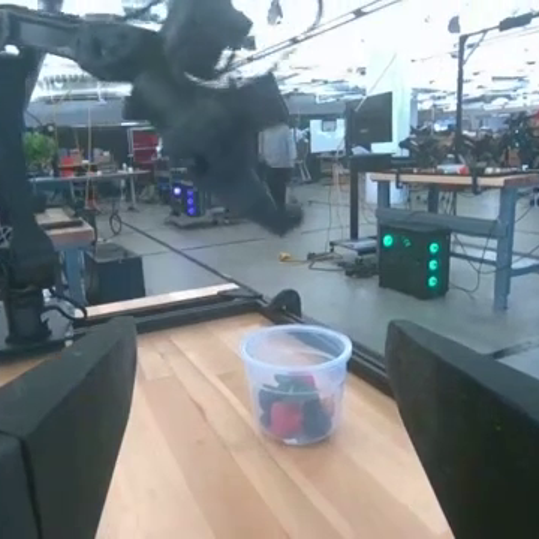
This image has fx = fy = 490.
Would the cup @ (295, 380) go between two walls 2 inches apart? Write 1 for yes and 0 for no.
0
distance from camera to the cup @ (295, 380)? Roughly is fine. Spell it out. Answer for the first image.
seventeen inches
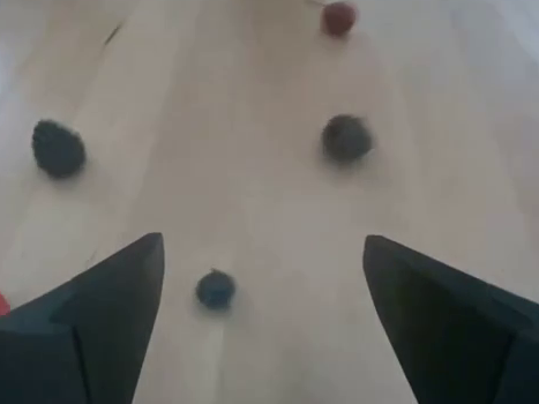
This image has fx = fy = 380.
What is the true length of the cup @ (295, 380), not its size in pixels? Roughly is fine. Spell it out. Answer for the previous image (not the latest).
five inches
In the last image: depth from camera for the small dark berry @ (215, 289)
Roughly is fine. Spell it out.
six inches
